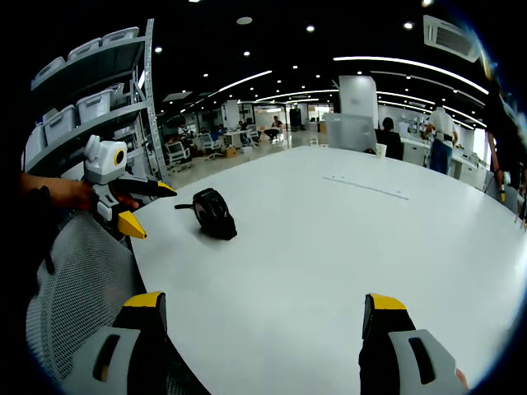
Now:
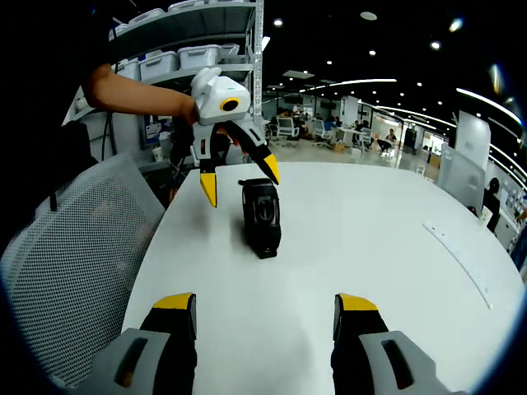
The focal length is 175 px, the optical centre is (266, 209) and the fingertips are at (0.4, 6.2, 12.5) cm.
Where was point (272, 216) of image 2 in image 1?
[223, 210]
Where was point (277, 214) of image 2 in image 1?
[226, 207]
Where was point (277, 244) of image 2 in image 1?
[234, 226]
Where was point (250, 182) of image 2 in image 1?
[199, 193]
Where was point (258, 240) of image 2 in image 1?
[221, 230]
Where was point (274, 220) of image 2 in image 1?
[225, 212]
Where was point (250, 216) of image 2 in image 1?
[209, 216]
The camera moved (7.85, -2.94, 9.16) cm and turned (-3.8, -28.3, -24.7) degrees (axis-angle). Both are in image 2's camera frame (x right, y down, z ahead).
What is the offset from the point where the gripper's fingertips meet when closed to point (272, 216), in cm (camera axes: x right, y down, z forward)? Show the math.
Same point in image 1: (223, 210)
Lens distortion: small
Without the rotation = (223, 210) rotated by (3.8, 28.3, 24.7) degrees = (315, 199)
Disparity in x = 315 − 272 = 43 px
Pixels from centre = 315 − 266 = 49 px
Depth = (focal length × move right − pixels from centre × move ahead) / disparity = (175 × 7.85 − 49 × 9.16) / 43 = (1373.75 − 448.84) / 43 = 924.91 / 43 = 21.5 cm
Right of the camera = (x − centre x) × depth / focal length = (272 − 266) × 21.5 / 175 = 0.7 cm
Down from the camera = (y − centre y) × depth / focal length = (216 − 209) × 21.5 / 175 = 0.9 cm
Offset = (right, down, depth) − fingertips = (0.7, 0.9, 21.5) − (0.4, 6.2, 12.5) = (0.3, -5.3, 9.0) cm
Would closing now pinch that exact spot? no
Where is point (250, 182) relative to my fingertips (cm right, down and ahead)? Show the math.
Same point in image 1: (199, 193)
Lens distortion: too large to triangulate
Estimated depth ≈ 23.3 cm
Right of the camera = (x − centre x) × depth / focal length = (250 − 266) × 23.3 / 175 = -2.1 cm
Down from the camera = (y − centre y) × depth / focal length = (182 − 209) × 23.3 / 175 = -3.6 cm
Offset = (right, down, depth) − fingertips = (-2.1, -3.6, 23.3) − (0.4, 6.2, 12.5) = (-2.5, -9.8, 10.8) cm
Would closing now pinch that exact spot? no
